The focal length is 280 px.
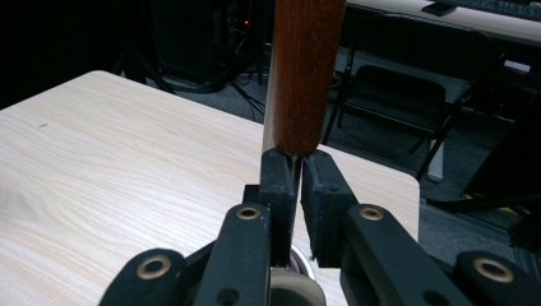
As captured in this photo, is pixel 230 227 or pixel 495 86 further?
pixel 495 86

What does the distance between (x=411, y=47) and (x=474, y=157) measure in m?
0.966

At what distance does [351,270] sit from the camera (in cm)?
7.4

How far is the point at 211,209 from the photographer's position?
1.379ft

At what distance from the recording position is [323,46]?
79 millimetres

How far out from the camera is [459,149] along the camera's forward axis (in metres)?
1.533

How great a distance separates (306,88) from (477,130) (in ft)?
6.711

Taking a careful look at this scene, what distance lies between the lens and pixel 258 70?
1.922m

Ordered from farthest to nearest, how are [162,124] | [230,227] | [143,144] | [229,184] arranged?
[162,124]
[143,144]
[229,184]
[230,227]

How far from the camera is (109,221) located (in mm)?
391

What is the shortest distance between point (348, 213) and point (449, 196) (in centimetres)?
145.0

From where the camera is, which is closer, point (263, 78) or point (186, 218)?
point (186, 218)

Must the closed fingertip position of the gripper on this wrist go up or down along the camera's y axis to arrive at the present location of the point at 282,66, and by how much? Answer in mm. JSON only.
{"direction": "up", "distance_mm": 33}

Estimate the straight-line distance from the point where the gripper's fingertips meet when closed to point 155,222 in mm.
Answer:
345

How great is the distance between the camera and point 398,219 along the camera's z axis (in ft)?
1.424

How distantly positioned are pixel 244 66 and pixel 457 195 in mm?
1471

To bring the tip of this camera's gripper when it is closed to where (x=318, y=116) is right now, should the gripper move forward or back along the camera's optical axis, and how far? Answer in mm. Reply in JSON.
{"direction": "back", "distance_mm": 21}

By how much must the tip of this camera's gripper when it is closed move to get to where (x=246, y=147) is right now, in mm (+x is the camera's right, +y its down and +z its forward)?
(-53, -17, 420)

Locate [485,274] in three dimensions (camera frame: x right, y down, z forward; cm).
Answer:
(4.3, 2.4, 5.4)

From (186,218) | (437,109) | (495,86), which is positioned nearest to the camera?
(186,218)

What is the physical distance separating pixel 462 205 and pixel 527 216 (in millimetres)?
241

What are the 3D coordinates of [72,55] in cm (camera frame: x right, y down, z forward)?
(-88.1, -43.3, 122.4)

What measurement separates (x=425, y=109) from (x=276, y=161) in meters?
1.138

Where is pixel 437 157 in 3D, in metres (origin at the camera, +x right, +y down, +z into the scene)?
(0.863, 0.025, 1.426)

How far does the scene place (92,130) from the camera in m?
0.531

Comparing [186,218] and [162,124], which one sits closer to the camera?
[186,218]

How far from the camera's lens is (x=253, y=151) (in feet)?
1.724
